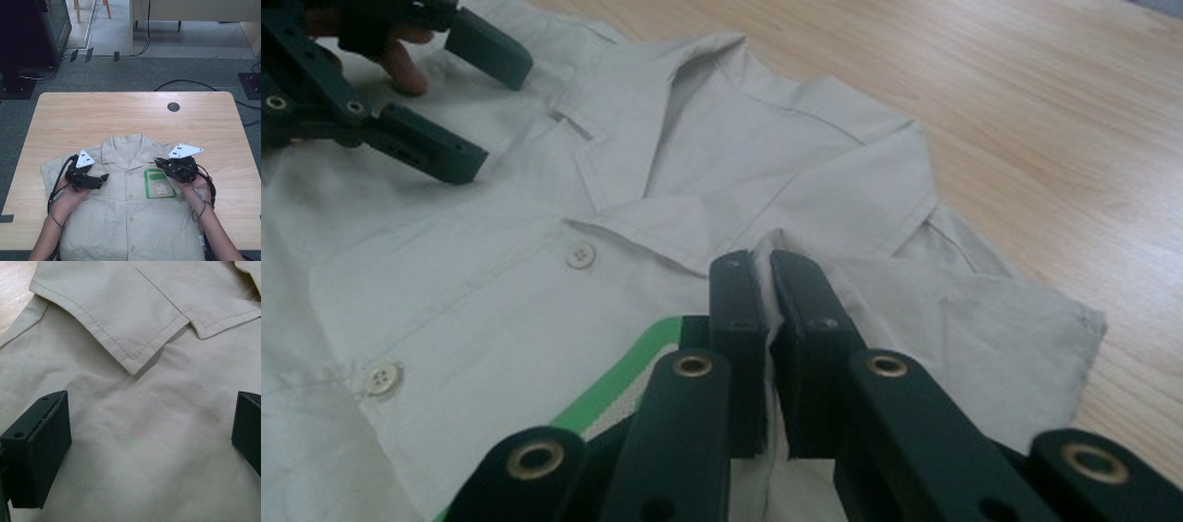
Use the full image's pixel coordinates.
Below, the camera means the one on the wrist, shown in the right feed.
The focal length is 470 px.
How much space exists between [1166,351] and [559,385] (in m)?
0.203

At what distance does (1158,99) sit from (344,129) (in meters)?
0.374

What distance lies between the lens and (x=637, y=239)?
173 mm

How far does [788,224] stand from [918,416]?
0.121 m

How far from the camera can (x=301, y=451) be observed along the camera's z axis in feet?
0.432

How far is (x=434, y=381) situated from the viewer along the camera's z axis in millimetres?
151

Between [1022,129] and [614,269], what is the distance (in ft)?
0.679

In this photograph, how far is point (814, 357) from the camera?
0.254 feet

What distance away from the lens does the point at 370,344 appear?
15.8cm

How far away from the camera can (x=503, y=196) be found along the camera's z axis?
0.667 ft

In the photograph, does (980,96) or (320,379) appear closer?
(320,379)

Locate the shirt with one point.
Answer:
(868,316)

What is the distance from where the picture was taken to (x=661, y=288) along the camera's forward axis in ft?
0.547

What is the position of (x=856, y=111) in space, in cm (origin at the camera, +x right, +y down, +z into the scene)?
(6.2, -6.8, 21.7)

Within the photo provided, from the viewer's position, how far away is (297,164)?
207 millimetres

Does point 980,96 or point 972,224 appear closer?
point 972,224

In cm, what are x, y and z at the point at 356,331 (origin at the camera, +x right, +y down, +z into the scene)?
(-12.5, 2.4, 16.1)

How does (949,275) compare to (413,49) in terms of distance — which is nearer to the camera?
(949,275)
